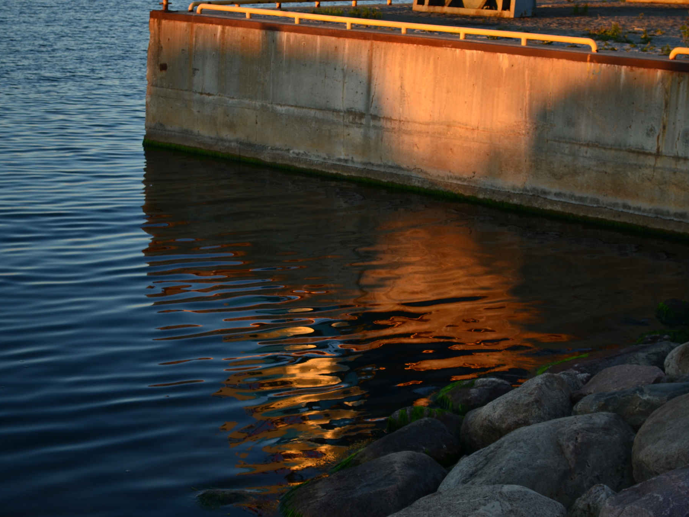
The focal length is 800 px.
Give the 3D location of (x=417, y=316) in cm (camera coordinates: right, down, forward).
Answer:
(83, 66, 910)

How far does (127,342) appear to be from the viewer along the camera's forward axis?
805cm

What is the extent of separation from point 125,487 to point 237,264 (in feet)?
17.4

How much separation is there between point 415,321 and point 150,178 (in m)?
8.21

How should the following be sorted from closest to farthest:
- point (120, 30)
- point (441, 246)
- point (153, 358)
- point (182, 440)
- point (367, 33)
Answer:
1. point (182, 440)
2. point (153, 358)
3. point (441, 246)
4. point (367, 33)
5. point (120, 30)

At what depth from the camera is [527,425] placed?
5834 millimetres

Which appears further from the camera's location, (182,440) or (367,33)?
(367,33)

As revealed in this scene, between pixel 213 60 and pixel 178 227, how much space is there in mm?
5473

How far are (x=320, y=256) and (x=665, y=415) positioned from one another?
21.3 feet

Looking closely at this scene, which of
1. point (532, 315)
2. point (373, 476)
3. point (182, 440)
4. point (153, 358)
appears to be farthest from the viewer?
point (532, 315)

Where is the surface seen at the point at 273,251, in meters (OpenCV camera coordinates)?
(-1.00, -0.09, 11.27)

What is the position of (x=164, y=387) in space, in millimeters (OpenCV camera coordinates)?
(-1624, 1161, 7135)

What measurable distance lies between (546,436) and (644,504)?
1.14 metres

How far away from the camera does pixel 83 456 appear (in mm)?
5956

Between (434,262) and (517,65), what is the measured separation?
425 cm

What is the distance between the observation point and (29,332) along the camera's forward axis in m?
8.15

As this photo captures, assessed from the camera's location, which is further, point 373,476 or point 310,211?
point 310,211

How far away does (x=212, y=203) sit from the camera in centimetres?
1374

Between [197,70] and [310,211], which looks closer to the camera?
[310,211]

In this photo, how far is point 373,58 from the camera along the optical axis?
1462 centimetres

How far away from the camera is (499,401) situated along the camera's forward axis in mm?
6089

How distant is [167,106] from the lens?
17.3 meters

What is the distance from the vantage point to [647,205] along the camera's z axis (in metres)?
12.4
